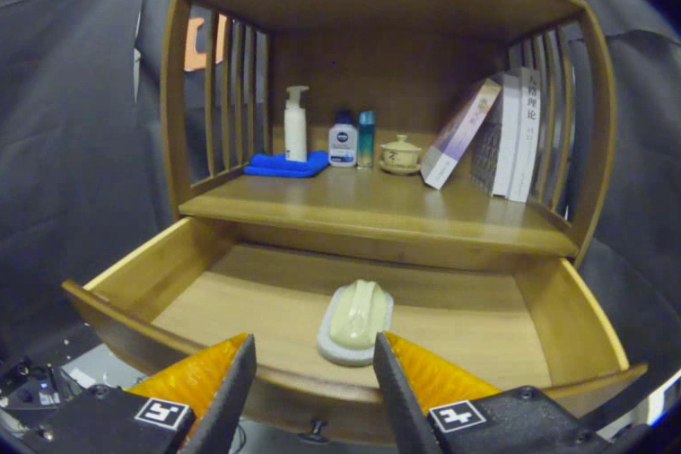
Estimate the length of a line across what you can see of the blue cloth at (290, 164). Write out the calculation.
Real size: about 16.2 cm
Endpoints: (245, 167), (327, 163)
Size in pixels = sqrt((327 - 245)^2 + (167 - 163)^2) = 82 px
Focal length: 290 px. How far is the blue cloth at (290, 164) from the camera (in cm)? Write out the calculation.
Distance from the camera = focal length * real size / size in pixels = 290 * 16.2 / 82 = 57.3 cm
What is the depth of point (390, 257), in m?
0.43
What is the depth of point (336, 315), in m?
0.30
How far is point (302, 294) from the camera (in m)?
0.37
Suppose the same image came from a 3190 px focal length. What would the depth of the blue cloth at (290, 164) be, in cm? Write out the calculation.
Distance from the camera = focal length * real size / size in pixels = 3190 * 16.2 / 82 = 630.2 cm
